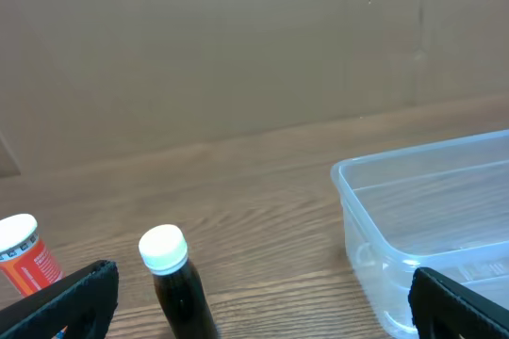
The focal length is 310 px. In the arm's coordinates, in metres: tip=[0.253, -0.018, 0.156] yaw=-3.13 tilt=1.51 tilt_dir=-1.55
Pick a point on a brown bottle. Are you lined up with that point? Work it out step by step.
Brown bottle: at (162, 245)
Going straight down, the gripper lands: below the image
Error right in the image: about -0.075 m
Error up in the image: about 0.084 m
Image right, in the arm's axes = (cos(yaw), sin(yaw)) = (cos(-3.13), sin(-3.13)) = (-1.000, -0.012)
Image up, in the arm's axes = (-sin(yaw), cos(yaw)) = (0.012, -1.000)
Move = error right * image right + error up * image up = -0.075 * (-1.000, -0.012) + 0.084 * (0.012, -1.000) = (0.076, -0.083) m
New position = tip + move = (0.253, -0.018) + (0.076, -0.083) = (0.329, -0.101) m
Length of the move = sqrt(0.076^2 + (-0.083)^2) = 0.113 m
Lined up (within 0.02 m)? 0.113 >= 0.02, so no
